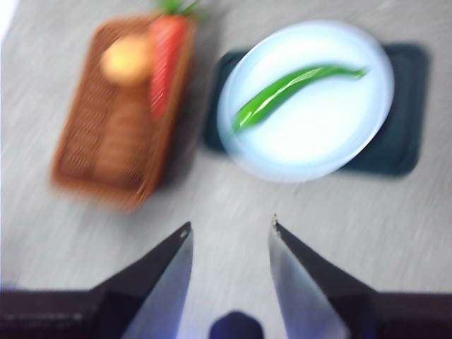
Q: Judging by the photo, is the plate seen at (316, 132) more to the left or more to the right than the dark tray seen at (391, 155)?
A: left
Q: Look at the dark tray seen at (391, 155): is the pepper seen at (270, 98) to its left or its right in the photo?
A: left
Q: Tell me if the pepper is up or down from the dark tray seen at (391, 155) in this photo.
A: up
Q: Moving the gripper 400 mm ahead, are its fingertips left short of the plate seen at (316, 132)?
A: no
